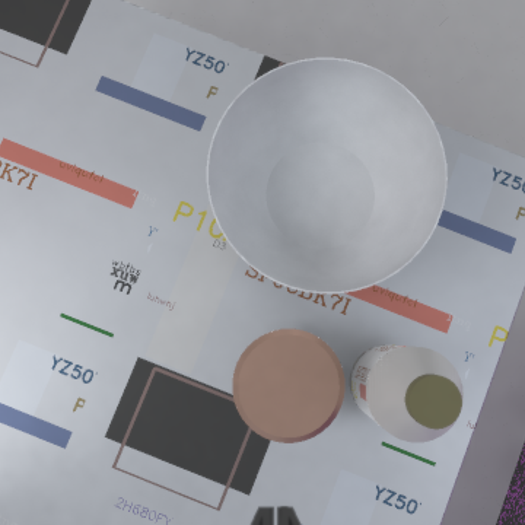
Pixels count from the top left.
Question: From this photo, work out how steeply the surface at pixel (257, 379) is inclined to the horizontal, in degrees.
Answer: 0

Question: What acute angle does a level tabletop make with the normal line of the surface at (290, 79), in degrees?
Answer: 15

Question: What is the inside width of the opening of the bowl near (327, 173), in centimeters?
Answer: 17.1

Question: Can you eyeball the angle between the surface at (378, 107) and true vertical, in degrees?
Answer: 27

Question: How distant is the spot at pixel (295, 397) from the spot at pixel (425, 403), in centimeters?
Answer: 9.3

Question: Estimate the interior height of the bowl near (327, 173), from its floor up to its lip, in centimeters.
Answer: 7.5

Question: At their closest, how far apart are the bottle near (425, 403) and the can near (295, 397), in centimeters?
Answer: 1.4

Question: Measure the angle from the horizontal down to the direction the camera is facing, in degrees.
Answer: 84

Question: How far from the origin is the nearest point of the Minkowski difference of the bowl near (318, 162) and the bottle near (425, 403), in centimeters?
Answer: 4.5

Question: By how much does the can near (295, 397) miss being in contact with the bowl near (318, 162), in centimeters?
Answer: 2.7

